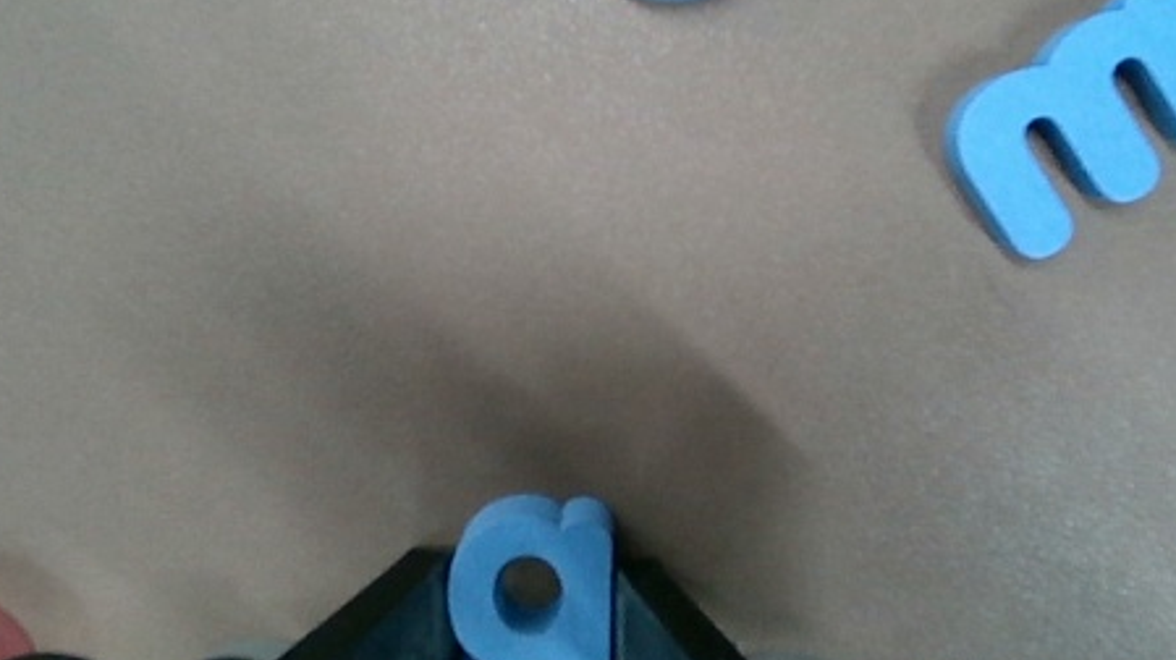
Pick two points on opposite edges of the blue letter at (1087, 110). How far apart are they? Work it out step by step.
True size ≈ 2.4 cm
Edge pixels: (1045, 45), (1142, 195)
Apparent size = √((1142 - 1045)² + (195 - 45)²) = 179 px
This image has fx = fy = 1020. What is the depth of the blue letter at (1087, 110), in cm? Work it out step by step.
Distance = focal length × true size / apparent size = 1020 × 2.4 / 179 = 13.7 cm
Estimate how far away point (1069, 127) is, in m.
0.136
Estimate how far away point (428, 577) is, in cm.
14.5
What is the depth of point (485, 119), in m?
0.145
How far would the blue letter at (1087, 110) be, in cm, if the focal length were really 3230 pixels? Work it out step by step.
Distance = focal length × true size / apparent size = 3230 × 2.4 / 179 = 43.3 cm
